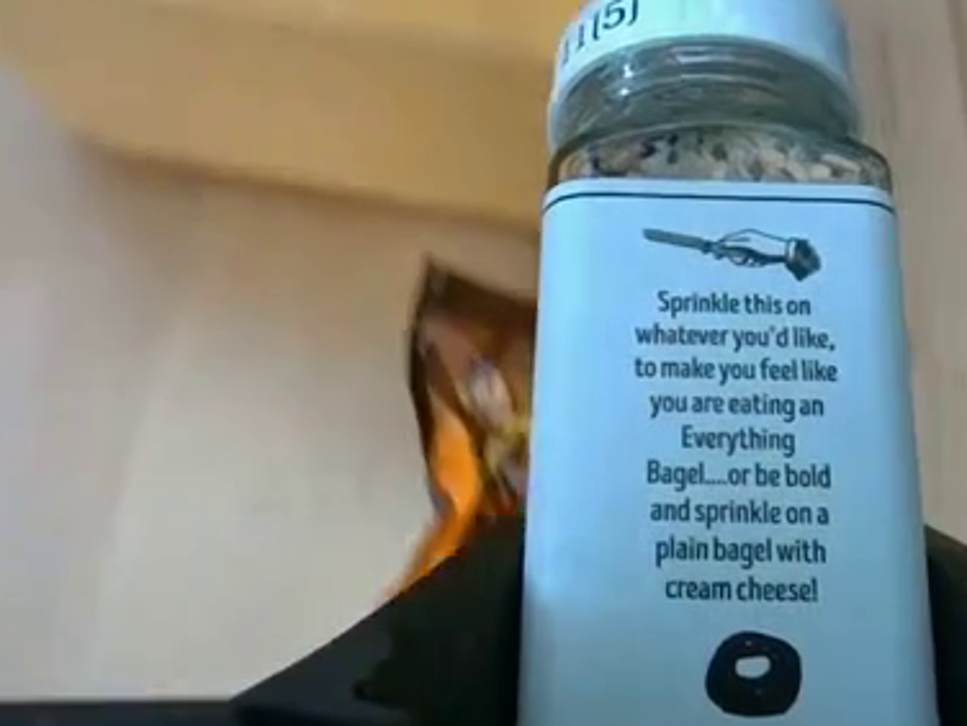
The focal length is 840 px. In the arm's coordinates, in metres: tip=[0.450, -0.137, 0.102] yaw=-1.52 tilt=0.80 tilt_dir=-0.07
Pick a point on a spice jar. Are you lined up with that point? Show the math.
Spice jar: at (729, 688)
Going straight down, the gripper lands at: (683, 556)
Offset right in the picture: about -0.001 m
Offset up in the picture: about -0.020 m
Picture right, in the arm's axes = (cos(yaw), sin(yaw)) = (cos(-1.52), sin(-1.52)) = (0.051, -0.999)
Picture up, in the arm's axes = (-sin(yaw), cos(yaw)) = (0.999, 0.051)
Move = offset right * picture right + offset up * picture up = -0.001 * (0.051, -0.999) + (-0.020) * (0.999, 0.051) = (-0.020, 0.000) m
New position = tip + move = (0.450, -0.137) + (-0.020, 0.000) = (0.430, -0.137) m
Distance to move = sqrt((-0.020)^2 + 0.000^2) = 0.02000 m
Lined up (within 0.02 m)? 0.02000 >= 0.02, so no
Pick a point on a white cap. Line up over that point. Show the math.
White cap: at (734, 1)
Going straight down, the gripper lands at: (683, 556)
Offset right in the picture: about 0.002 m
Offset up in the picture: about 0.062 m
Picture right, in the arm's axes = (cos(yaw), sin(yaw)) = (cos(-1.52), sin(-1.52)) = (0.051, -0.999)
Picture up, in the arm's axes = (-sin(yaw), cos(yaw)) = (0.999, 0.051)
Move = offset right * picture right + offset up * picture up = 0.002 * (0.051, -0.999) + 0.062 * (0.999, 0.051) = (0.062, 0.001) m
New position = tip + move = (0.450, -0.137) + (0.062, 0.001) = (0.512, -0.136) m
Distance to move = sqrt(0.062^2 + 0.001^2) = 0.062 m
Lined up before moving (within 0.02 m)? 0.062 >= 0.02, so no
